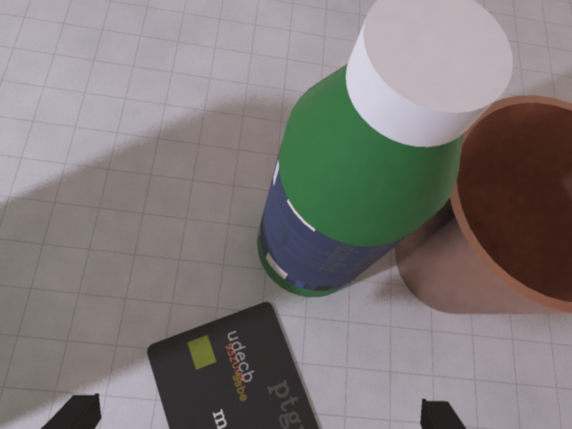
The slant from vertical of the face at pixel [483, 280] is 8 degrees.
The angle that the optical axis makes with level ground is 68 degrees.
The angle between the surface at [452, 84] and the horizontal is 0 degrees.
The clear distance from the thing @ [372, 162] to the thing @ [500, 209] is 4 mm.
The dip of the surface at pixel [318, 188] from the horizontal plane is 67 degrees.
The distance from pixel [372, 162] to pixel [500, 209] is 133 mm.
